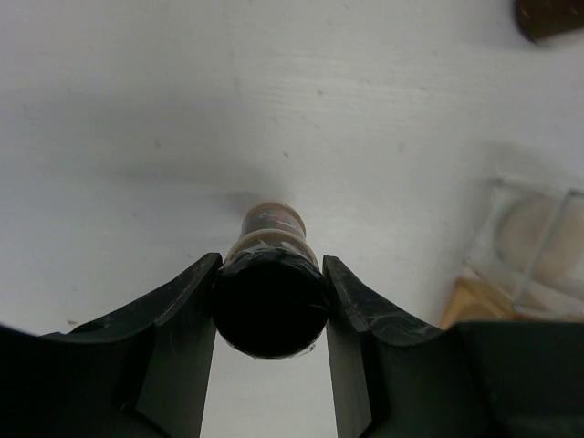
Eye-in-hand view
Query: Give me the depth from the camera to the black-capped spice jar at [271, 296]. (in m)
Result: 0.117
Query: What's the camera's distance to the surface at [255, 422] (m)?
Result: 0.312
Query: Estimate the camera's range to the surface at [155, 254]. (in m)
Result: 0.260
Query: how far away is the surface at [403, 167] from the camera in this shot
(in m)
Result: 0.256
